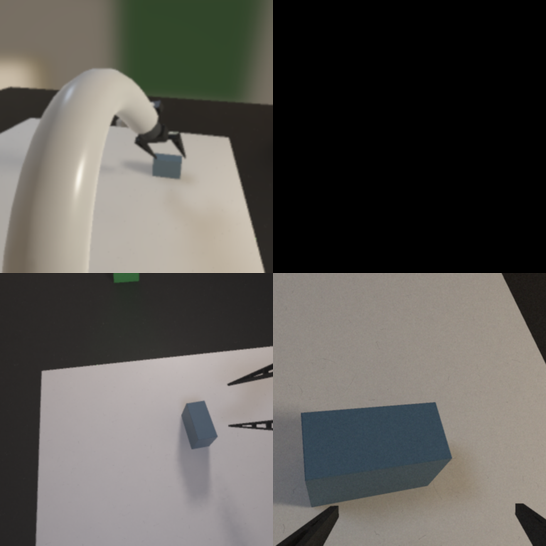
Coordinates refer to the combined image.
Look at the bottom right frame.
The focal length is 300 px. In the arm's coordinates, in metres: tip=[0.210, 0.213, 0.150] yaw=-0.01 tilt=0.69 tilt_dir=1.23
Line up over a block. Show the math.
Block: at (371, 451)
Where the gripper would land if lowered vertically: (394, 538)
Error right in the image ≈ -0.029 m
Error up in the image ≈ 0.042 m
Image right, in the arm's axes = (cos(yaw), sin(yaw)) = (cos(-0.01), sin(-0.01)) = (1.000, -0.010)
Image up, in the arm's axes = (-sin(yaw), cos(yaw)) = (0.010, 1.000)
Move = error right × image right + error up × image up = -0.029 × (1.000, -0.010) + 0.042 × (0.010, 1.000) = (-0.029, 0.042) m
Goal = tip + move = (0.210, 0.213) + (-0.029, 0.042) = (0.181, 0.255) m
Length of the move = √((-0.029)² + 0.042²) = 0.051 m
Lined up before moving (within 0.02 m)? 0.051 ≥ 0.02, so no
